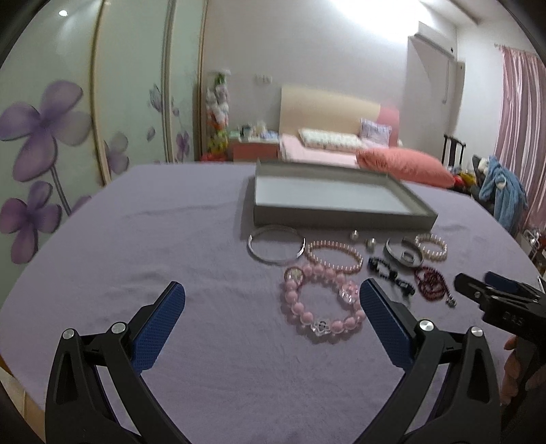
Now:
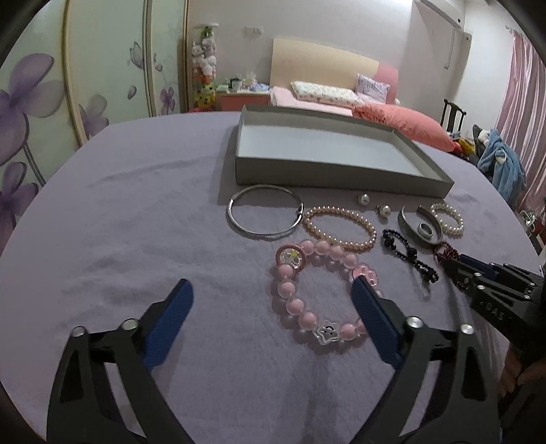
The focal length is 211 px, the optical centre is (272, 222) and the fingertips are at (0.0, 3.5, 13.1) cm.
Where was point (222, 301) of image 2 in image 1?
[244, 305]
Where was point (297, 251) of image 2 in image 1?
[299, 271]
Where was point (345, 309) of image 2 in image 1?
[336, 312]
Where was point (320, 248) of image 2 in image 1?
[317, 270]
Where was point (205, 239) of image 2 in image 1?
[231, 263]
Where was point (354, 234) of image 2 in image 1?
[345, 261]
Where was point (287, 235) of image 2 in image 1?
[292, 262]
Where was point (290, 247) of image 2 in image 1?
[294, 268]
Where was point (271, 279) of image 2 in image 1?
[281, 291]
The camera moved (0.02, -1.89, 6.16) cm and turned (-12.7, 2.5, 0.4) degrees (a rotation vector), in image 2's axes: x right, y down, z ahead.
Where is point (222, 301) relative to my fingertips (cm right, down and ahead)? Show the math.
Match in image 1: (244, 305)
Lens distortion: small
With the camera's turn undone = (244, 305) rotated by (12.7, -2.5, -0.4) degrees = (237, 255)
Shift in y = 255 - 301 = -46 px
Pixels from centre = 255 - 222 = 33 px
Depth = (focal length · move down - pixels from centre · move ahead) / shift = (211 · (-1.89) - 33 · 6.16) / (-46) = (-398.79 - 203.28) / (-46) = -602.07 / (-46) = 13.1 cm
Right of the camera ≈ -3.3 cm
Down from the camera ≈ 5.3 cm
Offset = (right, down, depth) - fingertips = (-3.3, 5.3, 13.1) - (0.0, 3.5, 13.1) = (-3.3, 1.8, 0.0) cm
Between the fingers? maybe
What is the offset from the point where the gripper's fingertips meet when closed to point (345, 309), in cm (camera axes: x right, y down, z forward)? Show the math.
Match in image 1: (336, 312)
Lens distortion: large, but it mostly cancels out here
With the camera's turn undone = (336, 312) rotated by (12.7, -2.5, -0.4) degrees = (323, 260)
Shift in y = 260 - 309 = -49 px
Pixels from centre = 260 - 222 = 38 px
Depth = (focal length · move down - pixels from centre · move ahead) / shift = (211 · (-1.89) - 38 · 6.16) / (-49) = (-398.79 - 234.08) / (-49) = -632.87 / (-49) = 12.9 cm
Right of the camera ≈ 4.9 cm
Down from the camera ≈ 5.9 cm
Offset = (right, down, depth) - fingertips = (4.9, 5.9, 12.9) - (0.0, 3.5, 13.1) = (4.9, 2.4, -0.2) cm
Between the fingers? no
